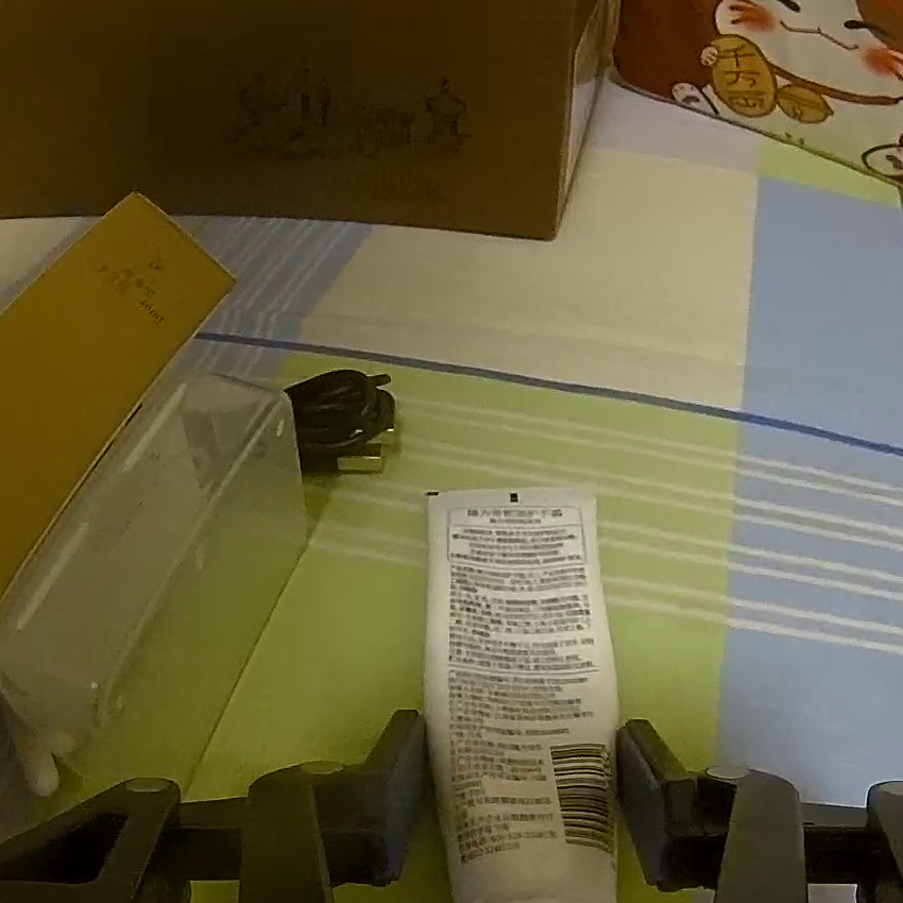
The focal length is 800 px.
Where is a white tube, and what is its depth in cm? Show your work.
Pixel: (521, 692)
Edge pixels: (427, 722), (616, 722)
Apparent size = 616 - 427 = 189 px
True size: about 3.5 cm
Depth = focal length * true size / apparent size = 800 * 3.5 / 189 = 14.8 cm
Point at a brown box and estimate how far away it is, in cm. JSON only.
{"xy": [225, 58], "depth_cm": 23.6}
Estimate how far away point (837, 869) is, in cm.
8.5
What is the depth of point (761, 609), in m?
0.198
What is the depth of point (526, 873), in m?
0.125
